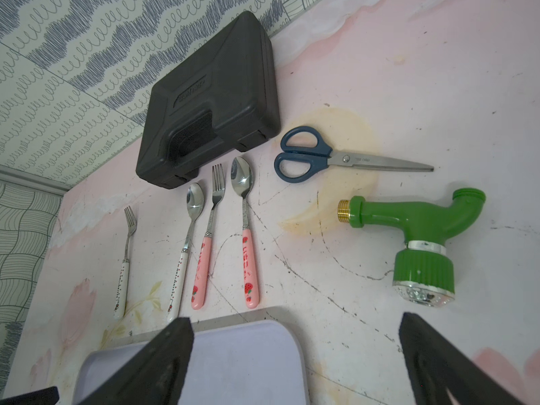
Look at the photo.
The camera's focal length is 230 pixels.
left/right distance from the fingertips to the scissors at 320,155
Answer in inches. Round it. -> right 1 inch
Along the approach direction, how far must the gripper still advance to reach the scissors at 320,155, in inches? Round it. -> 7 inches
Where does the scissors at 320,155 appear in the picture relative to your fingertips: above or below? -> above
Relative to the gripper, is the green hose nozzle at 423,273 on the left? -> no
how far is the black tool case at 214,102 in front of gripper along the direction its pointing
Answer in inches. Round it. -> 10 inches
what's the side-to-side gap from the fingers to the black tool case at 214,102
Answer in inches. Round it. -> left 4 inches
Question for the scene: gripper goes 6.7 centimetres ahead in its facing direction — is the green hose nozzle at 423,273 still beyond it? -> no
